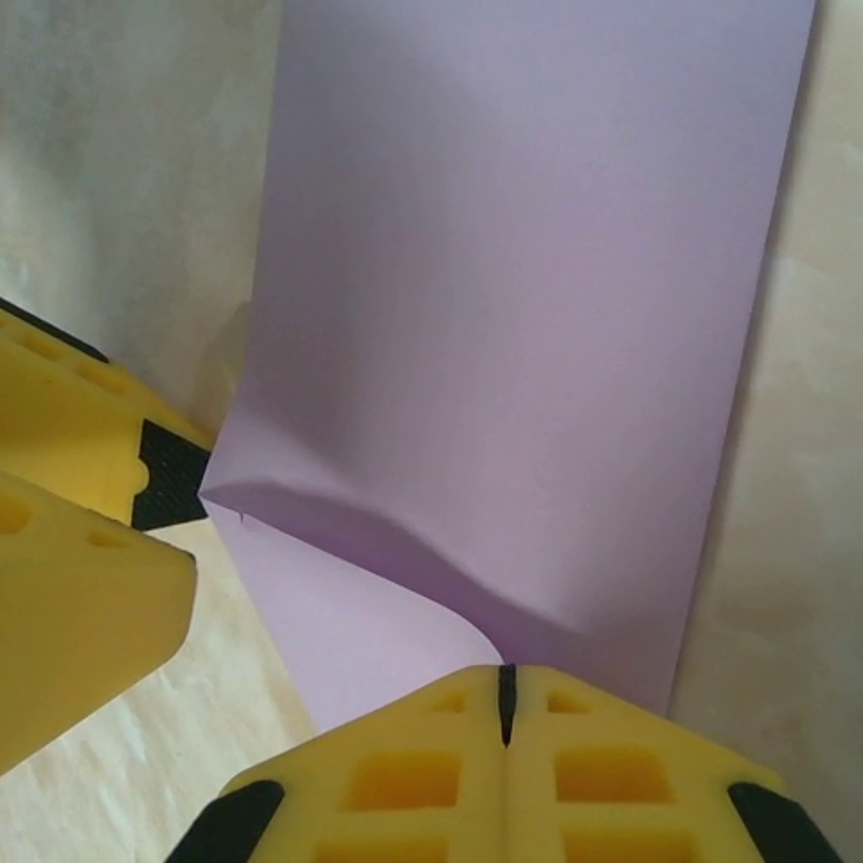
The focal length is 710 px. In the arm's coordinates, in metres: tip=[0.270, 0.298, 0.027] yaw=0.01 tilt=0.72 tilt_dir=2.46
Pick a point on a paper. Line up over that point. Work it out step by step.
Paper: at (518, 189)
Where the gripper would land: (565, 673)
Error right in the picture ≈ -0.007 m
Error up in the picture ≈ 0.072 m
Picture right, in the arm's axes = (cos(yaw), sin(yaw)) = (cos(0.01), sin(0.01)) = (1.000, 0.010)
Picture up, in the arm's axes = (-sin(yaw), cos(yaw)) = (-0.010, 1.000)
Move = error right × picture right + error up × picture up = -0.007 × (1.000, 0.010) + 0.072 × (-0.010, 1.000) = (-0.008, 0.072) m
Target = tip + move = (0.270, 0.298) + (-0.008, 0.072) = (0.262, 0.370) m
Distance to move = √((-0.008)² + 0.072²) = 0.072 m
Lined up to begin with (within 0.02 m)? 0.072 ≥ 0.02, so no
